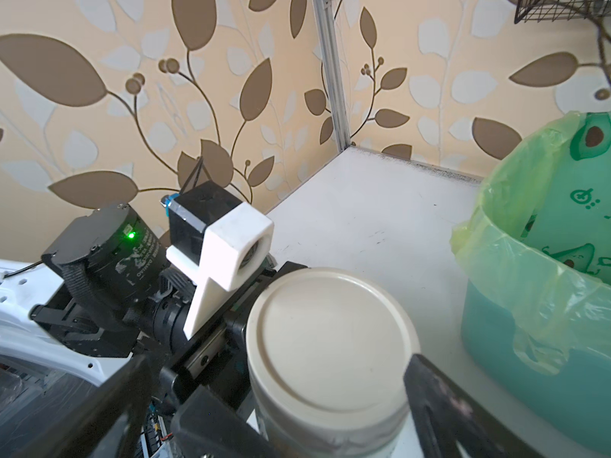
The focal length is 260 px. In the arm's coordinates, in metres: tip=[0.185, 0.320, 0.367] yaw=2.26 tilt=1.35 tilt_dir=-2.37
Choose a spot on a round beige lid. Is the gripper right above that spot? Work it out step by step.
Round beige lid: pixel (333, 339)
Spot straight below the gripper: (287, 385)
Gap right in the image: about 0.020 m
Gap up in the image: about 0.018 m
Image right, in the arm's axes = (cos(yaw), sin(yaw)) = (cos(2.26), sin(2.26)) = (-0.636, 0.772)
Image up, in the arm's axes = (-sin(yaw), cos(yaw)) = (-0.772, -0.636)
Move = gap right * image right + gap up * image up = 0.020 * (-0.636, 0.772) + 0.018 * (-0.772, -0.636) = (-0.027, 0.004) m
Target = tip + move = (0.185, 0.320) + (-0.027, 0.004) = (0.158, 0.324) m
Length of the move = sqrt((-0.027)^2 + 0.004^2) = 0.027 m
Lined up (within 0.02 m)? 0.027 >= 0.02, so no
